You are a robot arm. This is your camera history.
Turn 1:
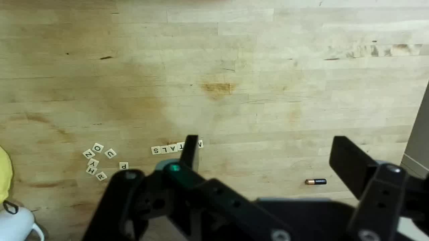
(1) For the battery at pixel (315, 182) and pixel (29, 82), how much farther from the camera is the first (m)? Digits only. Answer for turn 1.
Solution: 0.150
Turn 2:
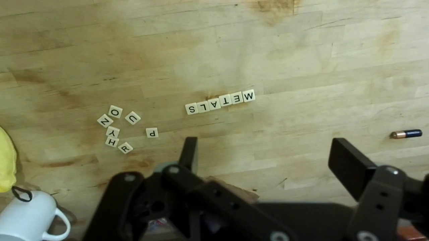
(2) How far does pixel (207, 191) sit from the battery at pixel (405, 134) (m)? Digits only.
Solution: 0.507
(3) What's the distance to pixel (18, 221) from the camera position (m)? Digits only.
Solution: 0.412
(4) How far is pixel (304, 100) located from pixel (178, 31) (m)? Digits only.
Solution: 0.231
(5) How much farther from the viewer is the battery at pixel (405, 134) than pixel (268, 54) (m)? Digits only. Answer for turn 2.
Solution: 0.090
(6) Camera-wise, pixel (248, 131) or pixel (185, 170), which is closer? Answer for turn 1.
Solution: pixel (185, 170)
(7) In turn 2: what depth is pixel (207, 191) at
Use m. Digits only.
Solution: 0.092
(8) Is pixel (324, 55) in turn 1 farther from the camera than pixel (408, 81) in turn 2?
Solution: yes
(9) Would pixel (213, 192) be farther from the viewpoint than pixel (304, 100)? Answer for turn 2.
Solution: no
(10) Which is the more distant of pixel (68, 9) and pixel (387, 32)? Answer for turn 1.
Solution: pixel (387, 32)
